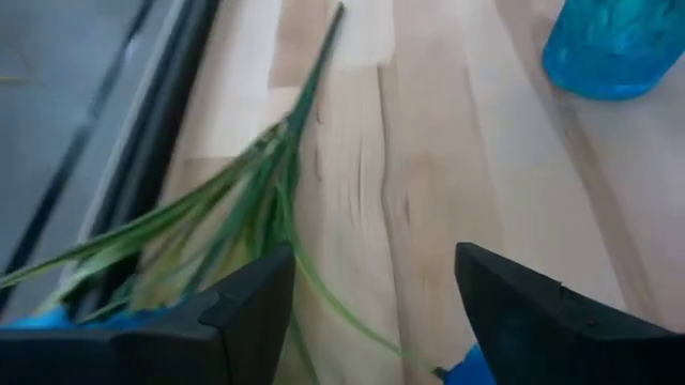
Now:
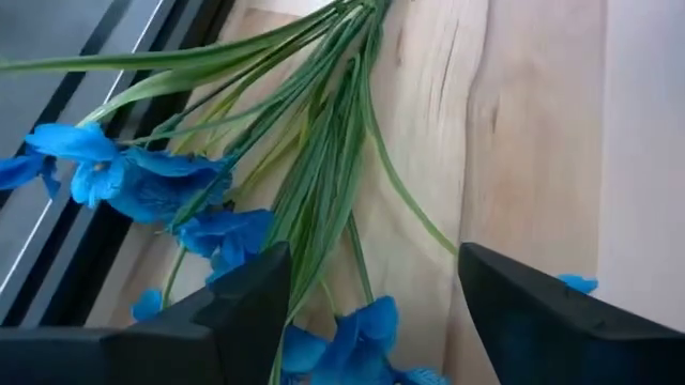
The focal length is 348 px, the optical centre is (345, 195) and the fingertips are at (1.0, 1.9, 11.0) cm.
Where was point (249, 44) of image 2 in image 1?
[186, 200]
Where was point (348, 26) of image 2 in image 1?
[269, 160]
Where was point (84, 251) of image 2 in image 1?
out of view
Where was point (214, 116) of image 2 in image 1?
[166, 267]
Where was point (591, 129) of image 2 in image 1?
[487, 201]
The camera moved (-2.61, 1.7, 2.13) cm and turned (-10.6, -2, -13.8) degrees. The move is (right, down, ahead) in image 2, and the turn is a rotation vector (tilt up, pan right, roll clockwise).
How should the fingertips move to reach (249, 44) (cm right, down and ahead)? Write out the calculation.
Same point in image 1: (186, 200)
Lens distortion: small
With the camera's turn undone = (186, 200) rotated by (10.6, 2, 13.8) degrees = (208, 99)
Shift in y = 99 - 44 = 55 px
Pixels from centre = 99 - 195 = -96 px
Depth = (focal length * move down - pixels from centre * move ahead) / shift = (348 * 1.7 - (-96) * 2.13) / 55 = (591.6 - (-204.48)) / 55 = 796.08 / 55 = 14.5 cm
Right of the camera = (x - centre x) * depth / focal length = (249 - 345) * 14.5 / 348 = -4.0 cm
Down from the camera = (y - centre y) * depth / focal length = (44 - 195) * 14.5 / 348 = -6.3 cm
From the fingertips = (right, down, depth) - fingertips = (-4.0, -6.3, 14.5) - (1.0, 1.9, 11.0) = (-5.0, -8.2, 3.5) cm
Would closing now pinch that exact spot? no
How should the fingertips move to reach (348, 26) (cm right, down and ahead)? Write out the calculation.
Same point in image 1: (269, 160)
Lens distortion: small
With the camera's turn undone = (269, 160) rotated by (10.6, 2, 13.8) degrees = (297, 77)
Shift in x = 297 - 348 = -51 px
Pixels from centre = 297 - 345 = -48 px
Depth = (focal length * move right - pixels from centre * move ahead) / shift = (348 * (-2.61) - (-48) * 2.13) / (-51) = (-908.28 - (-102.24)) / (-51) = -806.04 / (-51) = 15.8 cm
Right of the camera = (x - centre x) * depth / focal length = (348 - 345) * 15.8 / 348 = 0.1 cm
Down from the camera = (y - centre y) * depth / focal length = (26 - 195) * 15.8 / 348 = -7.7 cm
From the fingertips = (right, down, depth) - fingertips = (0.1, -7.7, 15.8) - (1.0, 1.9, 11.0) = (-0.9, -9.6, 4.8) cm
Would closing now pinch that exact spot? no
